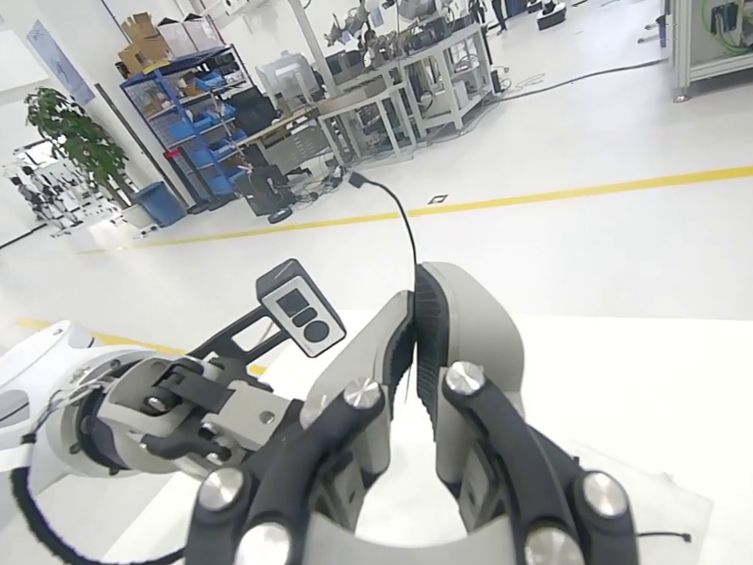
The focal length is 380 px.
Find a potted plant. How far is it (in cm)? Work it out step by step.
Pixel: (77, 138)
Edges: (68, 158), (100, 127)
Apparent span = sqrt((100 - 68)^2 + (158 - 127)^2) = 45 px
True span ≈ 52.6 cm
Distance from the camera = focal length * true span / apparent span = 380 * 52.6 / 45 = 444.2 cm
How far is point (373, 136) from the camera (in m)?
4.137
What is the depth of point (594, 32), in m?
4.567
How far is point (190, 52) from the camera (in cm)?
422.8
